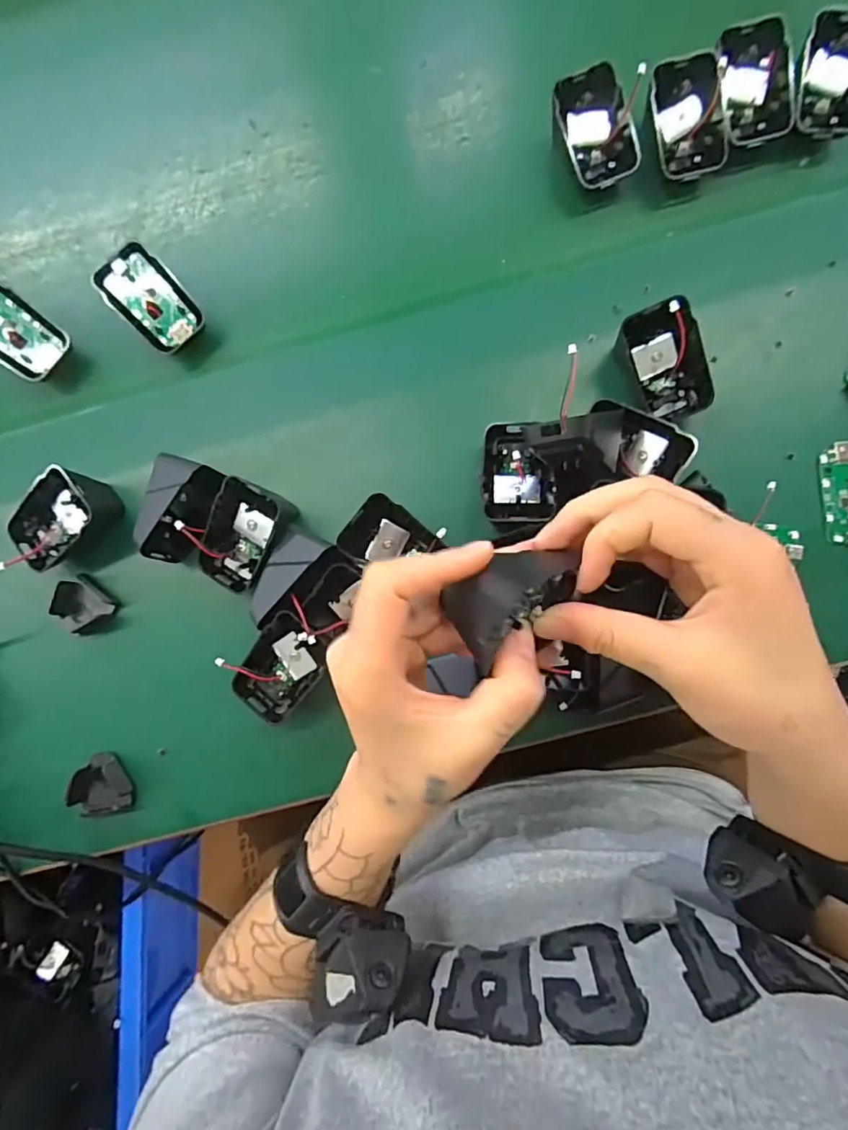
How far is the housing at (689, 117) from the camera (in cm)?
36.4
